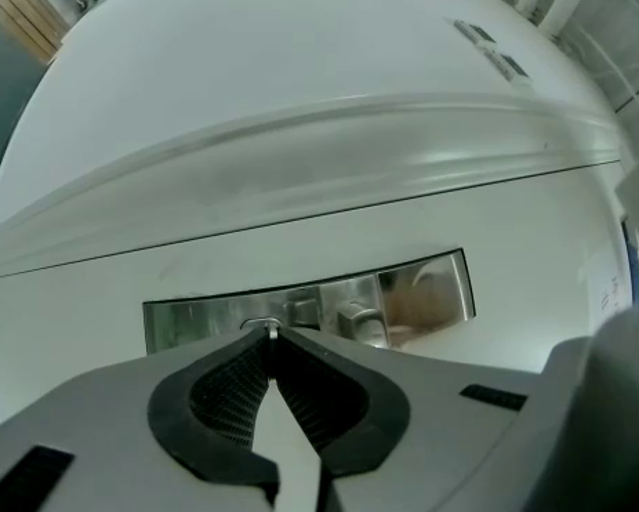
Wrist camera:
Q: Estimate the distance between the camera and point 249,394.
A: 0.087 meters.
Q: The shiny lock plate located at 423,290 is how far from the camera?
A: 0.189 meters.
Q: At what distance from the camera does point 268,254 appear?
A: 0.184 meters.
Q: How far into the scene is point 189,138, counting from the camera?
A: 0.164 meters.
Q: What is the depth value of point 323,290?
A: 0.176 meters.
Q: So is point 369,145 further from the camera than 0.11 meters, would you say?
A: Yes.
Q: Checking: how far is point 122,188 from my camera right now?
A: 0.158 meters.
Q: distance camera point 130,296
A: 0.165 meters.
